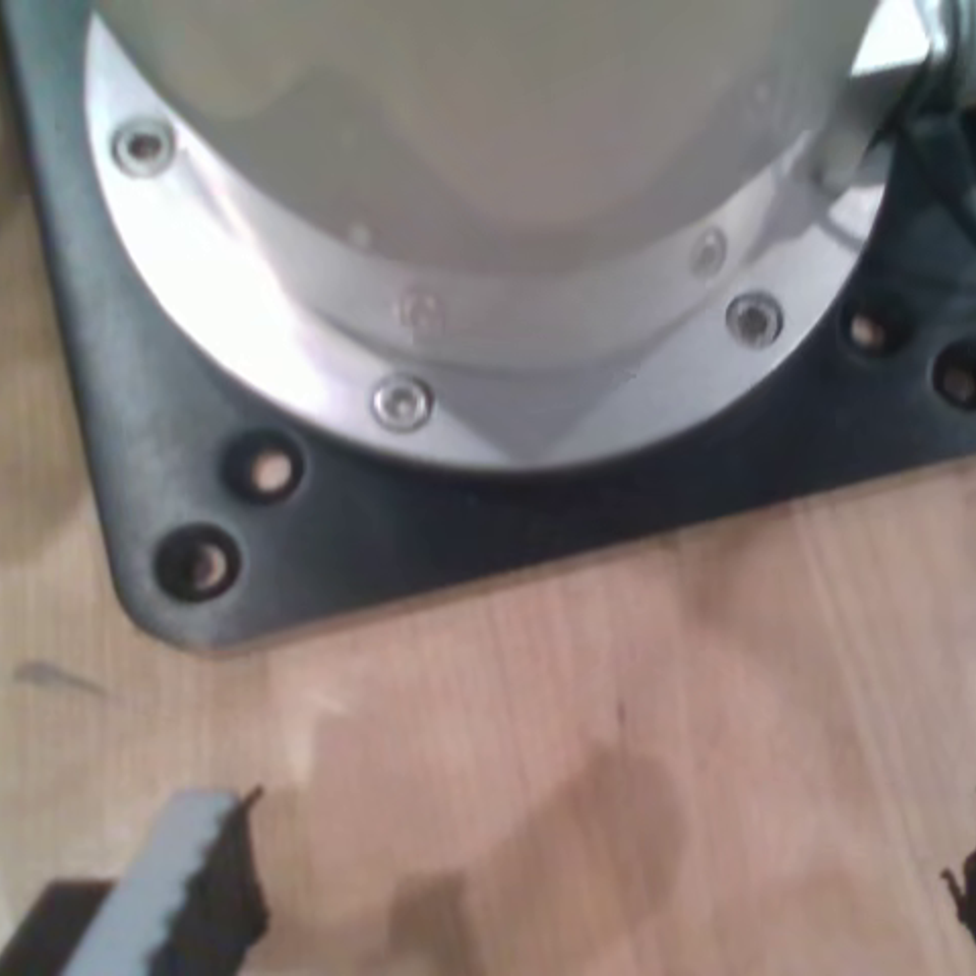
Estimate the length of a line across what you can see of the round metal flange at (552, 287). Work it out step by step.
Physical size ≈ 10.4 cm
Edge pixels: (113, 216), (812, 329)
Size in the image = √((812 - 113)² + (329 - 216)²) = 708 px
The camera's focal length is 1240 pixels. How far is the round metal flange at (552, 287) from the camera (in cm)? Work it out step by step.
Distance = focal length × physical size / size in the image = 1240 × 10.4 / 708 = 18.2 cm
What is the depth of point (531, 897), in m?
0.19
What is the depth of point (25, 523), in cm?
18.9
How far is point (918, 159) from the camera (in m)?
0.19
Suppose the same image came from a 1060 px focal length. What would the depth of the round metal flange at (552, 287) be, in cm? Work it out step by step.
Distance = focal length × physical size / size in the image = 1060 × 10.4 / 708 = 15.6 cm
